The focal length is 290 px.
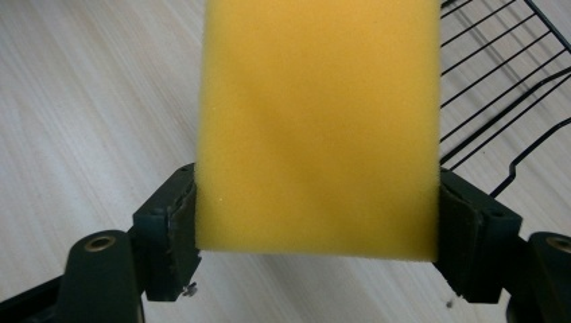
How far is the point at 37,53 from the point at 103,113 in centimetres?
6.7

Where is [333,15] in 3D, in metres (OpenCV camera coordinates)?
(0.013, -0.039, 0.078)

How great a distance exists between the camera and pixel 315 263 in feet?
0.640

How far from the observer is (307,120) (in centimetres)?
7.7

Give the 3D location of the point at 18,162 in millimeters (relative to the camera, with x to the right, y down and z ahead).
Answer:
(-172, 1, 187)

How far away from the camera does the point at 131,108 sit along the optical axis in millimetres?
205

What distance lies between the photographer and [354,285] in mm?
194

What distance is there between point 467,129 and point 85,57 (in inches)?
11.70

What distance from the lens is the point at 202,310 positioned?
0.180 meters

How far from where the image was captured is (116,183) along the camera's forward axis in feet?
0.628

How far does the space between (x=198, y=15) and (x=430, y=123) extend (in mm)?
214

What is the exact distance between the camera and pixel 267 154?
0.078m

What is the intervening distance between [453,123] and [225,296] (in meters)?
0.214

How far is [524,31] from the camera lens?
0.875 feet

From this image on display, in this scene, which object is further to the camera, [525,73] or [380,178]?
[525,73]

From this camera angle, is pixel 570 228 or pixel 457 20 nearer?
pixel 570 228

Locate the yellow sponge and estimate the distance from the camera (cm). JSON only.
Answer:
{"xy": [317, 127], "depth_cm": 7.7}
